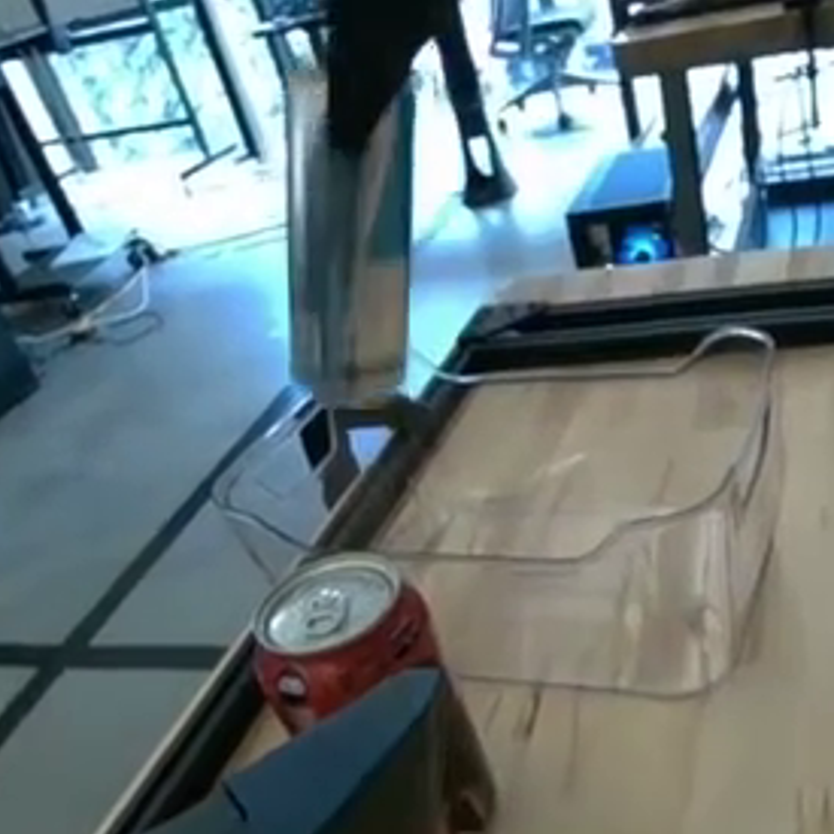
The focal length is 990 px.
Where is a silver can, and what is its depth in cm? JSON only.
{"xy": [350, 195], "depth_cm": 38.3}
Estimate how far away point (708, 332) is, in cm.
71.8
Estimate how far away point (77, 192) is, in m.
4.67
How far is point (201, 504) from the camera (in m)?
2.44
